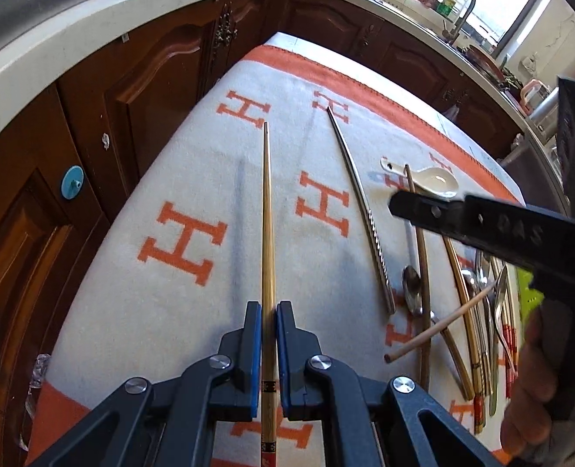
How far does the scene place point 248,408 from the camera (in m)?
0.062

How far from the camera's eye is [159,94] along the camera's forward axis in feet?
1.094

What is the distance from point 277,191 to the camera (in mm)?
200

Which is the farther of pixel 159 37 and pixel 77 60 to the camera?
pixel 159 37

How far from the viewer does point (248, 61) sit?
28.8 cm

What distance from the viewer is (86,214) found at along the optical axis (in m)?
0.259

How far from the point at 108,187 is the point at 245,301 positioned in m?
0.273

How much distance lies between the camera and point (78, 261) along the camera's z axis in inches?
10.35

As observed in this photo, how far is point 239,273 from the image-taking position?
162 mm

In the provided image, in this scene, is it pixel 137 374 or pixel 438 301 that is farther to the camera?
pixel 438 301

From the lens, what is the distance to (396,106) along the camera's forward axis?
360 mm

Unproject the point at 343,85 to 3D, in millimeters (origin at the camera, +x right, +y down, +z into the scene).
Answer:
(84, -210, 332)

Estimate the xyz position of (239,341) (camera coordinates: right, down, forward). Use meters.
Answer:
(-0.017, 0.039, 0.089)

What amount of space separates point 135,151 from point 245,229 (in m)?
0.280

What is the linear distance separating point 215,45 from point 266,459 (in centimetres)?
60.7

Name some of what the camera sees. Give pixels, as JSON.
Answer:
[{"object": "pale counter", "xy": [25, 57]}, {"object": "bamboo chopstick", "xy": [267, 218]}]

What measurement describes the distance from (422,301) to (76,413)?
25.1cm

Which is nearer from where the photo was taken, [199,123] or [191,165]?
[191,165]
